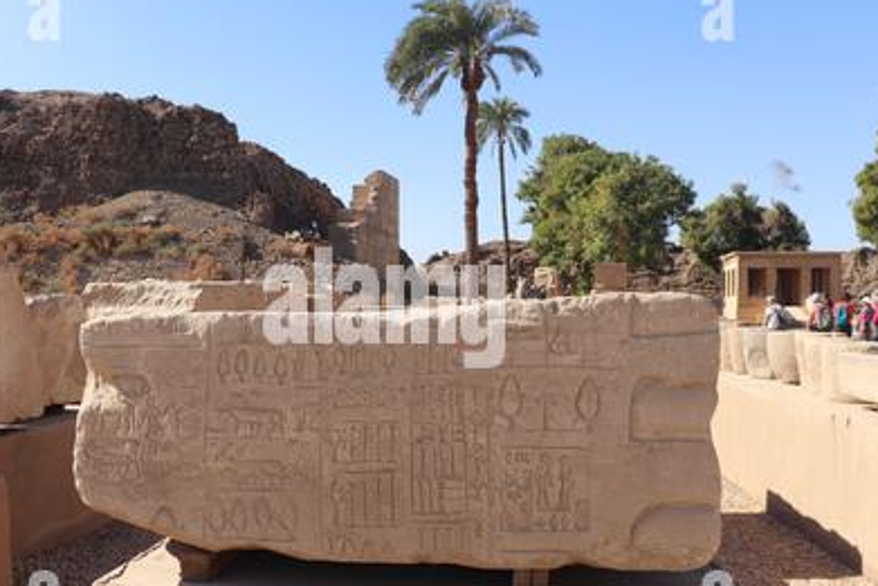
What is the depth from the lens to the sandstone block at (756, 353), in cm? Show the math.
Opposite edges: (754, 327), (760, 378)
Physical size across the line of sight ≈ 37.5 cm
Size in pixels = √((760 - 754)² + (378 - 327)²) = 51 px
Focal length ≈ 890 px
Depth = focal length × physical size / size in pixels = 890 × 37.5 / 51 = 654.4 cm
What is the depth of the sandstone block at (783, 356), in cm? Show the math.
Opposite edges: (780, 330), (785, 383)
Physical size across the line of sight ≈ 35.4 cm
Size in pixels = √((785 - 780)² + (383 - 330)²) = 53 px
Depth = focal length × physical size / size in pixels = 890 × 35.4 / 53 = 594.5 cm
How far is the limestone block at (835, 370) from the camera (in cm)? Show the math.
Opposite edges: (838, 337), (836, 400)
Physical size across the line of sight ≈ 33.8 cm
Size in pixels = √((838 - 836)² + (400 - 337)²) = 63 px
Depth = focal length × physical size / size in pixels = 890 × 33.8 / 63 = 477.5 cm
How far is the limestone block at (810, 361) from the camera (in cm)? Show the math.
Opposite edges: (812, 332), (804, 386)
Physical size across the line of sight ≈ 32.5 cm
Size in pixels = √((812 - 804)² + (386 - 332)²) = 55 px
Depth = focal length × physical size / size in pixels = 890 × 32.5 / 55 = 525.9 cm
